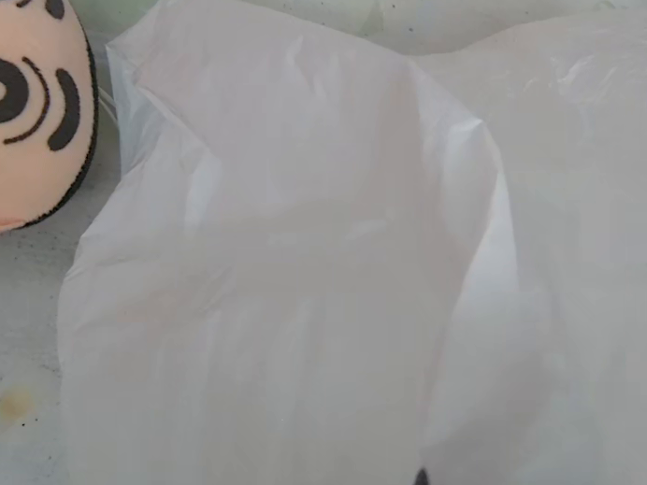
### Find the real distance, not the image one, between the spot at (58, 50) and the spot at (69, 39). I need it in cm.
0.9 cm

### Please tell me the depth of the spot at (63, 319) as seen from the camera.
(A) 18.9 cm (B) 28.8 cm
B

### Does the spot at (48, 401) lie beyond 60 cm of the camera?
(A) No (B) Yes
A

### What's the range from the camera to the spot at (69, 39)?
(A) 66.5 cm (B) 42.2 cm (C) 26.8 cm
C

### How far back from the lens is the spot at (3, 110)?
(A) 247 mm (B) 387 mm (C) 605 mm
A

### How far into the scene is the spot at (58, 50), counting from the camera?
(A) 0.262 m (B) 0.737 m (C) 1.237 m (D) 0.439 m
A

